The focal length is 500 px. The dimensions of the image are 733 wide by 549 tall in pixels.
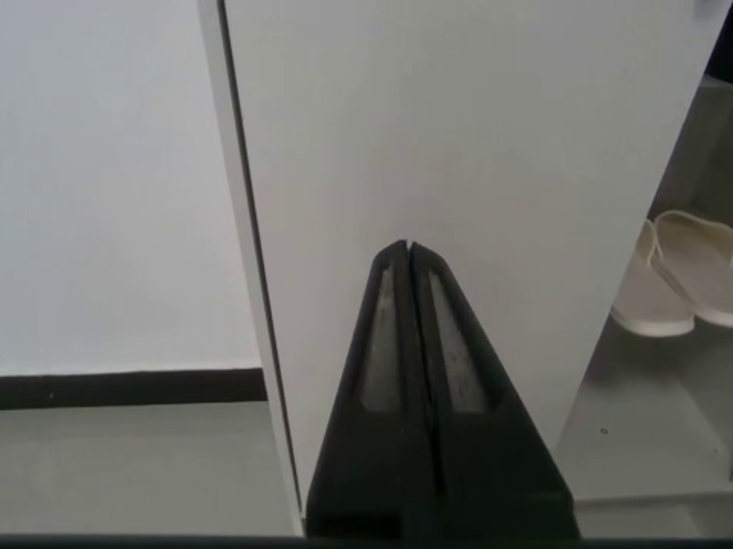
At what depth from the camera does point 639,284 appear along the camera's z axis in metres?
0.425

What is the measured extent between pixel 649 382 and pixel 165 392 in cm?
62.6

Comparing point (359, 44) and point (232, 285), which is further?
point (232, 285)

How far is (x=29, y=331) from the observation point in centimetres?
63.3

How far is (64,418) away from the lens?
69.1 cm

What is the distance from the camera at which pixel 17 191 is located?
1.728 feet

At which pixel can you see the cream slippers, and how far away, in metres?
[691,275], 0.432 metres

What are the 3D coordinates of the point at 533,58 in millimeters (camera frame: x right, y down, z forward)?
(74, -96, 223)

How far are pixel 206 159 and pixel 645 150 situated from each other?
0.403 m

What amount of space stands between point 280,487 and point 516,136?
0.540 meters

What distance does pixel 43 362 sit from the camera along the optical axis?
66.3 cm

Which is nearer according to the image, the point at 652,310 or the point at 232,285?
the point at 652,310

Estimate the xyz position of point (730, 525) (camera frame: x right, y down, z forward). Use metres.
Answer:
(0.405, 0.279, 0.550)

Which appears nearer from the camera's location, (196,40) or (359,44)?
(359,44)

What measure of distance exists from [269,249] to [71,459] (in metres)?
0.575

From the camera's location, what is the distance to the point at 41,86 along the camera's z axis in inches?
18.41

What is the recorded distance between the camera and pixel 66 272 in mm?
586

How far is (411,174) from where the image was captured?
0.821 ft
